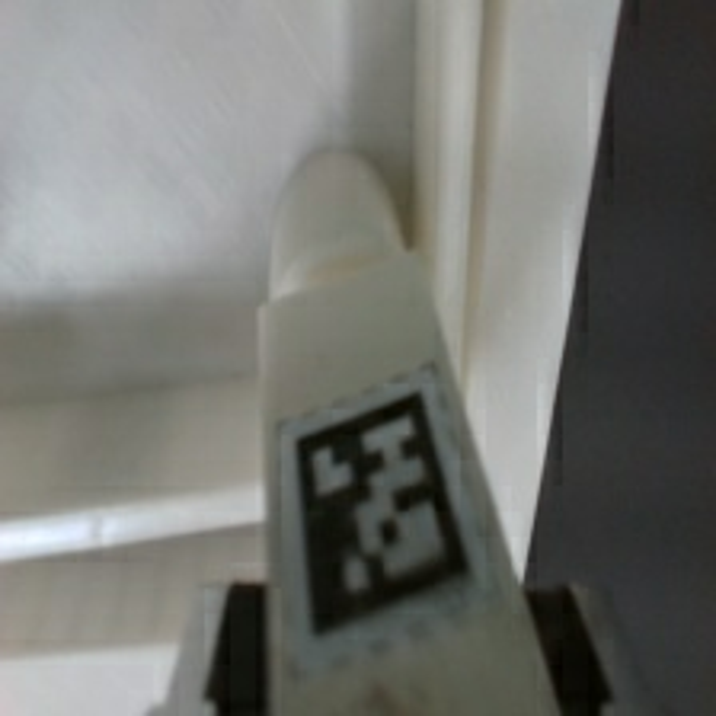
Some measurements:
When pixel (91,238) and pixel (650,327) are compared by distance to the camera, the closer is pixel (91,238).
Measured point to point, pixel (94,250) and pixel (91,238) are 0.2 cm apart.
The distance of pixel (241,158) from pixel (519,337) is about 6.8 cm.
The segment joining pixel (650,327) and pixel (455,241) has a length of 8.1 cm.
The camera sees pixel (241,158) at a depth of 12.0 cm.
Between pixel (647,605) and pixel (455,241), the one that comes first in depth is pixel (455,241).
